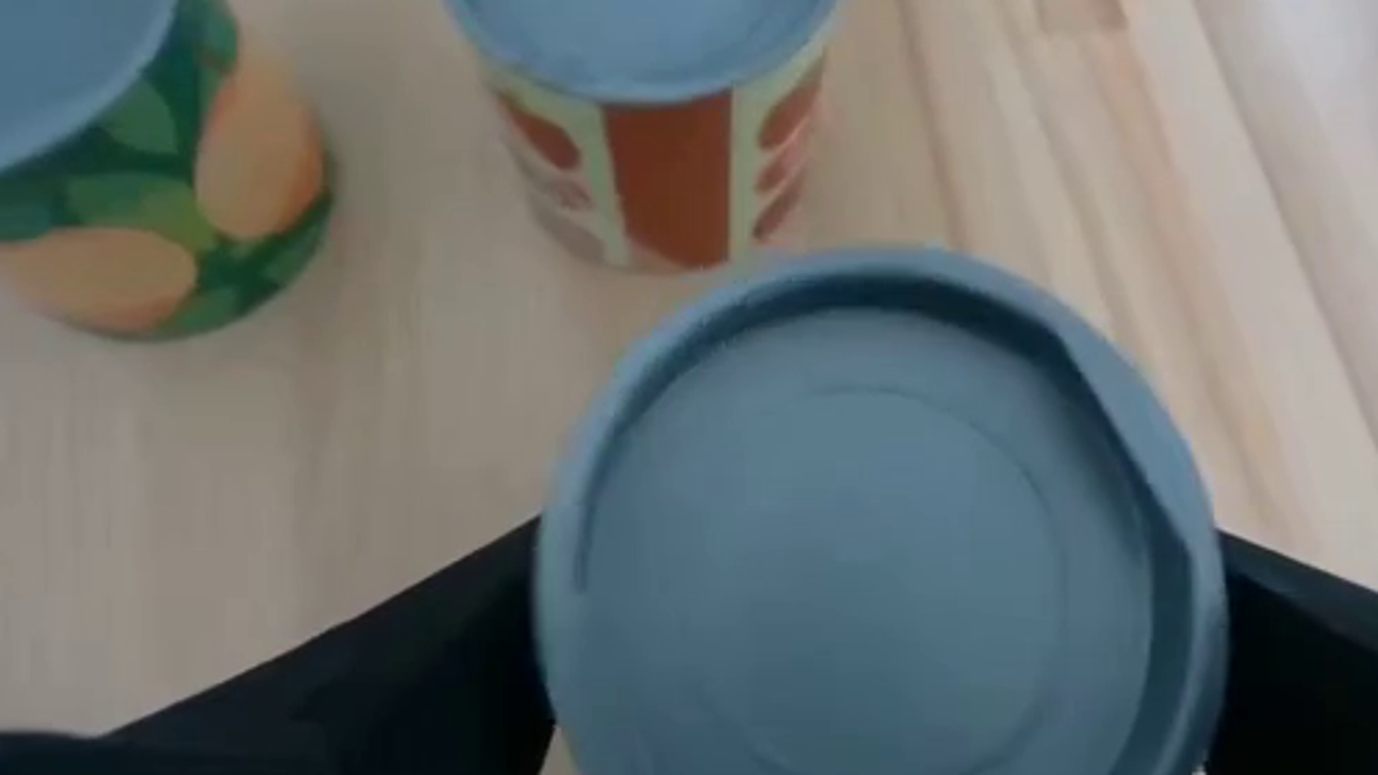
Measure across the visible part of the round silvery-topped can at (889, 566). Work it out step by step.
Actual span ≈ 6.2 cm
Edge pixels: (540, 566), (1218, 566)
Span in the image = 1218 - 540 = 678 px
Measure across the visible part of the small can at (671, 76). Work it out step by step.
Actual span ≈ 5.3 cm
Edge pixels: (487, 76), (820, 76)
Span in the image = 820 - 487 = 333 px
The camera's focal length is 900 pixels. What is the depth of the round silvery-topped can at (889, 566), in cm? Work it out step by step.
Distance from the camera = focal length · actual span / span in the image = 900 · 6.2 / 678 = 8.2 cm
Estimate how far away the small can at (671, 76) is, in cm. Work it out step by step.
Distance from the camera = focal length · actual span / span in the image = 900 · 5.3 / 333 = 14.3 cm
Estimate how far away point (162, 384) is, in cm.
18.0
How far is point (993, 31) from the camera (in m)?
0.263
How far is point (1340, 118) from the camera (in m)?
0.262
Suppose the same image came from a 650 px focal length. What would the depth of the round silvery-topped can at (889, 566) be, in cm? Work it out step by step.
Distance from the camera = focal length · actual span / span in the image = 650 · 6.2 / 678 = 5.9 cm
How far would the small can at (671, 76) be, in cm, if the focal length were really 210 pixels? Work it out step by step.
Distance from the camera = focal length · actual span / span in the image = 210 · 5.3 / 333 = 3.3 cm
